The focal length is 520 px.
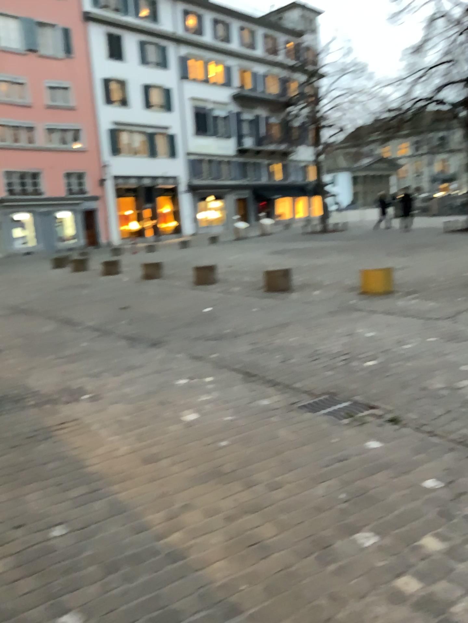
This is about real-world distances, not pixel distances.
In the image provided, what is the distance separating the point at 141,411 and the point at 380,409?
177 centimetres

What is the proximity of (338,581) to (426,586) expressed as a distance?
1.05ft

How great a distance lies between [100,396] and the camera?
4297 millimetres

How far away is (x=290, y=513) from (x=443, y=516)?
0.70 metres

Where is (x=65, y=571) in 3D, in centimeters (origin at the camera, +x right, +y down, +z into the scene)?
(-68, 110, 213)

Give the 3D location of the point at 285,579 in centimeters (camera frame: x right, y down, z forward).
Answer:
(20, 106, 201)

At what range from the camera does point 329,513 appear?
8.05ft

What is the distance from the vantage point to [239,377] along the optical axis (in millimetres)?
4715

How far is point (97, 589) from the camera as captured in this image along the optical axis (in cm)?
200

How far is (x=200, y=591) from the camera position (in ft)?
6.40

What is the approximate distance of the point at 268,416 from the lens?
12.4 ft

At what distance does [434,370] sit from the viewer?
14.7 ft

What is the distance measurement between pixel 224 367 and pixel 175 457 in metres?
1.85

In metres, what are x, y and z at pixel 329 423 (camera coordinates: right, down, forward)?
(0.66, 0.82, 3.57)

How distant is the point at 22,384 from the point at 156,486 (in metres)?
2.37

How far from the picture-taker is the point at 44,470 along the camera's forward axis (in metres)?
3.07

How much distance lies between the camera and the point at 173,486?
2.80m
